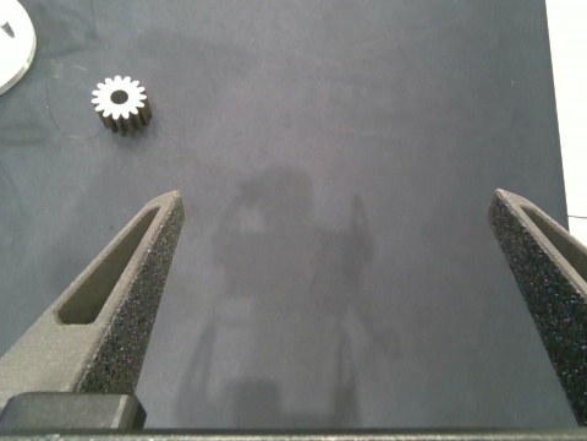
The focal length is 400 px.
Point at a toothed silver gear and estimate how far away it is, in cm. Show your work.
Pixel: (121, 105)
Endpoints: (100, 118), (144, 92)
Apparent size = sqrt((144 - 100)**2 + (118 - 92)**2) = 51 px
Real size ~ 4.1 cm
Distance = focal length * real size / apparent size = 400 * 4.1 / 51 = 32.2 cm
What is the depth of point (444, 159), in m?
0.383
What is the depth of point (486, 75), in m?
0.427
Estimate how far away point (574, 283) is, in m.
0.085
